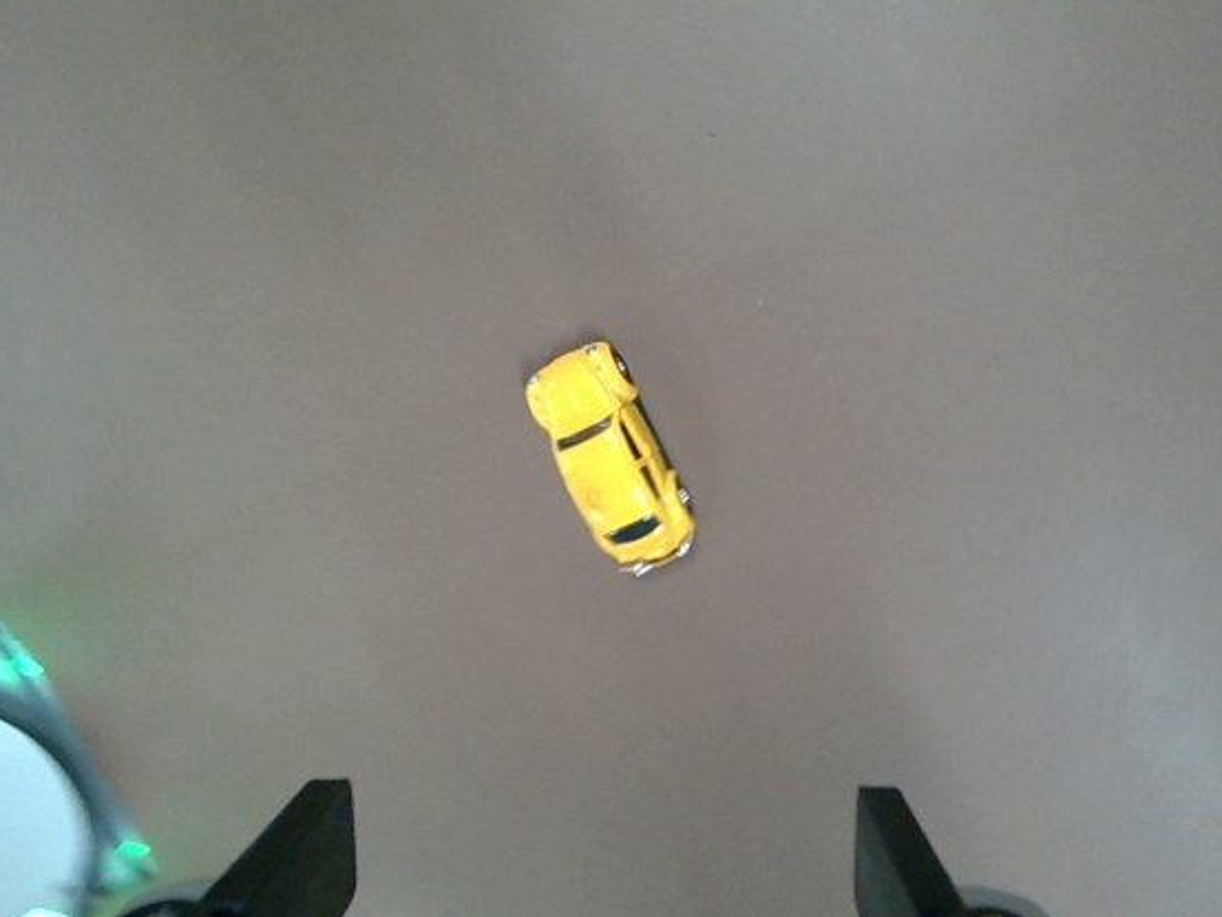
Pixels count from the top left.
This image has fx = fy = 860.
I'm wondering whether the yellow beetle car at 630,498 is less wide than 2cm. Return JSON.
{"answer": false}

Estimate the physical length of the yellow beetle car at 630,498 from the picture. In centimetres, please. Return JSON.
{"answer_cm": 11}

Looking at this photo, what's the depth of the yellow beetle car at 630,498? In centimetres, please. Return JSON.
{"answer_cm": 39}

